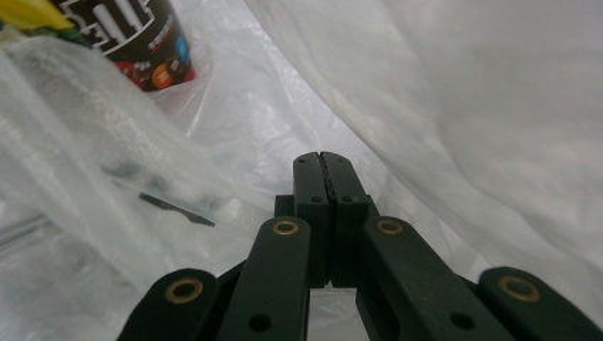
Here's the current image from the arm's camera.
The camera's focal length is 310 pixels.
Going straight from the can seen at <135, 43> to the spot at pixel <239, 313> covers 10.2 centimetres.
The camera sees the can seen at <135, 43> at a depth of 10.9 centimetres.
Looking through the camera, the spot at pixel <103, 47> is about 10.2 centimetres away.
The depth of the spot at pixel <344, 239> is 7.8 centimetres.
The range from the camera to the spot at pixel <144, 53> is 11.3 centimetres.
The real-world distance between the spot at pixel <525, 22> and the spot at pixel <144, 53> is approximately 17.8 centimetres.
In this photo, of the spot at pixel <381, 282> and the spot at pixel <525, 22>, the one closer to the camera is the spot at pixel <381, 282>.
